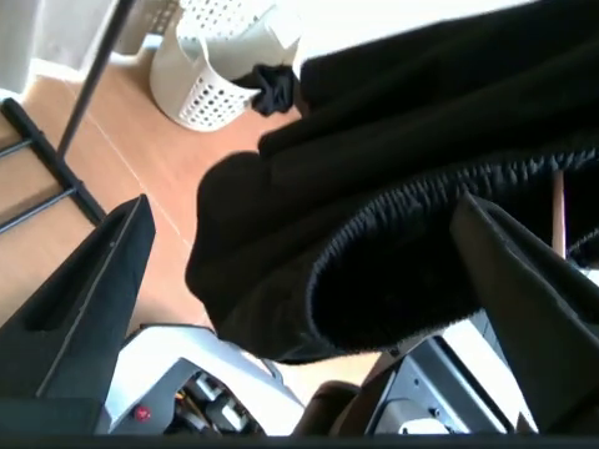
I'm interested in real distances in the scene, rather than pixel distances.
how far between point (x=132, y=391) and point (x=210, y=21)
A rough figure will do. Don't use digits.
One thousand ninety-three millimetres
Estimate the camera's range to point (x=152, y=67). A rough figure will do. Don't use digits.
One thousand two hundred sixty-seven millimetres
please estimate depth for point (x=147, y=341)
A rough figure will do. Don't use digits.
Eight hundred twenty-eight millimetres
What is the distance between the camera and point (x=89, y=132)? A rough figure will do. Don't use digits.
One thousand one hundred twenty-seven millimetres
